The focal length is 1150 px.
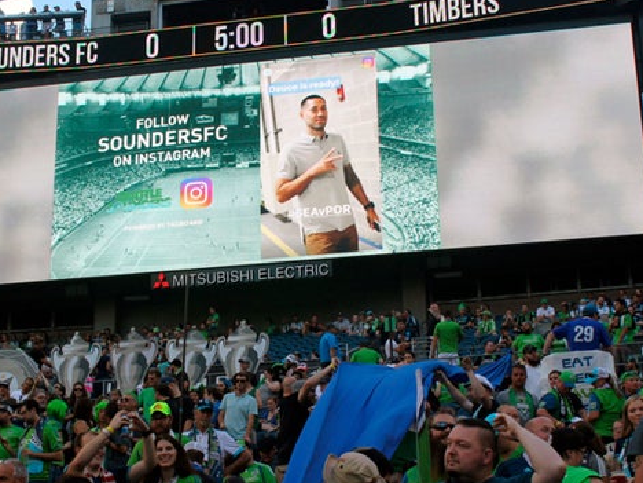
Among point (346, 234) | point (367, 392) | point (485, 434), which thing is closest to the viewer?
point (485, 434)

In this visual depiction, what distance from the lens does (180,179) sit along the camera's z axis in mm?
30258

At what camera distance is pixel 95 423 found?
12.5 meters

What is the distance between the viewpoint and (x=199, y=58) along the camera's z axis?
103ft

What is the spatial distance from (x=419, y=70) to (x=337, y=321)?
6986 mm

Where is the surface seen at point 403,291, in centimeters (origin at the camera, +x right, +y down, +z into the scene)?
(219, 133, 3086)

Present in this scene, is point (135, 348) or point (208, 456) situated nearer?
point (208, 456)

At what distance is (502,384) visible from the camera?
13290 millimetres

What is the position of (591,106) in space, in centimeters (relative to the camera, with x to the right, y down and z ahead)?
(667, -333, 2869)

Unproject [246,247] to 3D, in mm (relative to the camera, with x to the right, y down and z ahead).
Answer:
(-1918, 141, 29336)

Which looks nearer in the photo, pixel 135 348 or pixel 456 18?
pixel 135 348

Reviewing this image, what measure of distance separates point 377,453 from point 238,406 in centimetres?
783

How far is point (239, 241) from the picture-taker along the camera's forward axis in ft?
96.6

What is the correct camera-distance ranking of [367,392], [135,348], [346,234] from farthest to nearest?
[346,234]
[135,348]
[367,392]

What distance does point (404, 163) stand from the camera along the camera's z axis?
29.0 metres

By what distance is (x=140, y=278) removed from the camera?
30.7 m

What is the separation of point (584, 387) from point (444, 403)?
9.73ft

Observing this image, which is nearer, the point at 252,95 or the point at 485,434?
the point at 485,434

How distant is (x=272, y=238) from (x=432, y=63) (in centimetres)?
611

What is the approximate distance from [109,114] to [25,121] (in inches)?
104

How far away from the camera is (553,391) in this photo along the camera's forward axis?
1168 centimetres

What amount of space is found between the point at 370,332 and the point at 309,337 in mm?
2916

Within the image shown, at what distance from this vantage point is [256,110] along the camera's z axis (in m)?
30.4
